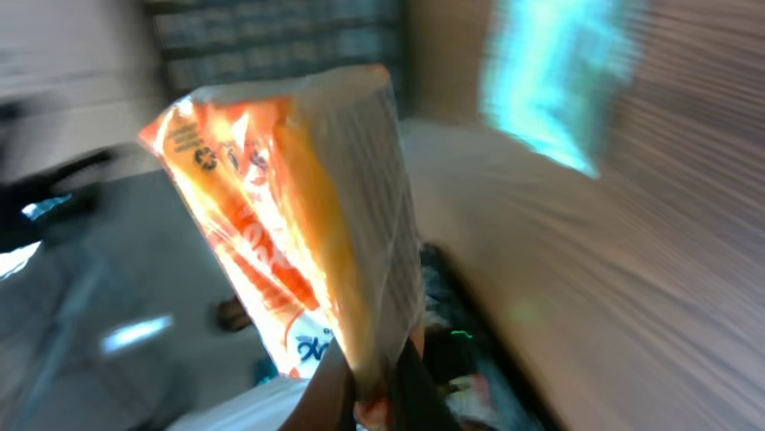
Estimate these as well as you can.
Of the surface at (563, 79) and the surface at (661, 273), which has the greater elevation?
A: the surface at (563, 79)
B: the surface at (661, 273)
A

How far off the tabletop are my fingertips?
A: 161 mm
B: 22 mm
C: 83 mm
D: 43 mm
A

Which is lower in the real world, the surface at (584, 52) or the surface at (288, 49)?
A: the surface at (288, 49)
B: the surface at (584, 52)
B

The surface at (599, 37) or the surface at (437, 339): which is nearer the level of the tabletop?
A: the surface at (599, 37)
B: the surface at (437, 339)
A

